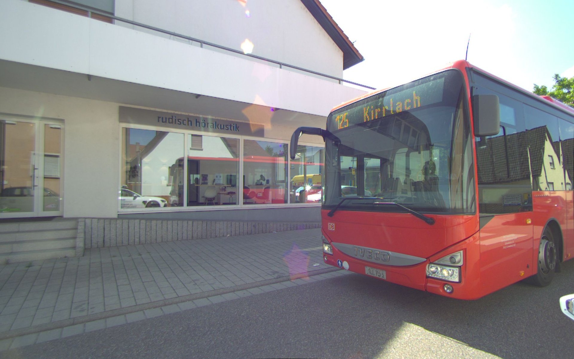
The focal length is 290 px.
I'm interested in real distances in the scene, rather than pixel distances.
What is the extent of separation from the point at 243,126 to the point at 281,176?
653 cm

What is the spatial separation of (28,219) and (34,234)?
3.26 ft

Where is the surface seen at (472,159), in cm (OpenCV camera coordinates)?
(207, -24, 332)

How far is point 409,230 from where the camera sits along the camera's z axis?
3563 mm

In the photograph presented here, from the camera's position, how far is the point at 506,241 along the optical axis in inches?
147

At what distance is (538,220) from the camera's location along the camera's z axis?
4.41 meters

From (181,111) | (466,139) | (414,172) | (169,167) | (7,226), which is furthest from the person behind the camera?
(169,167)

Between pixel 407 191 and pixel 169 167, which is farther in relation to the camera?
pixel 169 167

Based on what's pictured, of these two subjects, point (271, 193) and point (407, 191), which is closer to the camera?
point (407, 191)

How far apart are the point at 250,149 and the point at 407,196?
12035mm

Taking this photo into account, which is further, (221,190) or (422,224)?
(221,190)

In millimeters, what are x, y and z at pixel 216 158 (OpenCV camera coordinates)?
(-3496, -1067, 14151)

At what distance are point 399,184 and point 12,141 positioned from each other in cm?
1249

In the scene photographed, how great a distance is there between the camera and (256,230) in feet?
29.9

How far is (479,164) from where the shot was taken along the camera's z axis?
334 cm

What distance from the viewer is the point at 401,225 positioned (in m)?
3.67

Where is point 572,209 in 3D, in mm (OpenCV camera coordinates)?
(5121, 485, 5324)

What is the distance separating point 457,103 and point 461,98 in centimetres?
13

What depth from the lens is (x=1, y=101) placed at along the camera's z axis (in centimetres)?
668

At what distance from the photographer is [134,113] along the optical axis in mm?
8090

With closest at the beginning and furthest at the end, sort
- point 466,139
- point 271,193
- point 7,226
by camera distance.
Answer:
point 466,139
point 7,226
point 271,193

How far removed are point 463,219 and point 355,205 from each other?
147 cm

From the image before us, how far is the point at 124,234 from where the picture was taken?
7101 mm
